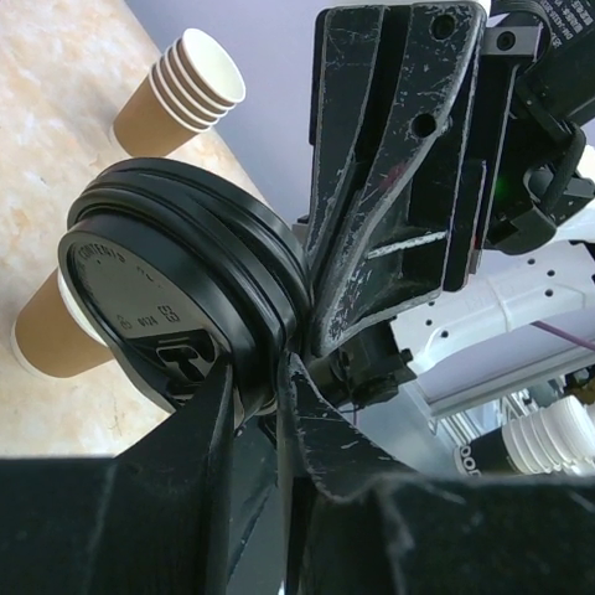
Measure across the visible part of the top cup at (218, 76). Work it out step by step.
True span: about 8.6 cm
Endpoints: (180, 38), (242, 100)
Span in pixels = sqrt((242 - 180)^2 + (100 - 38)^2) = 88 px
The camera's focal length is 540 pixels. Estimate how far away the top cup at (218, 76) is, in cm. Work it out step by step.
Depth = focal length * true span / span in pixels = 540 * 8.6 / 88 = 52.8 cm
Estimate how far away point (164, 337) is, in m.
0.153
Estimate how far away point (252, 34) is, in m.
0.802
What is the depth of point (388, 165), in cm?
16.9
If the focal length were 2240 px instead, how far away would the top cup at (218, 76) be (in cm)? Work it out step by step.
Depth = focal length * true span / span in pixels = 2240 * 8.6 / 88 = 218.9 cm
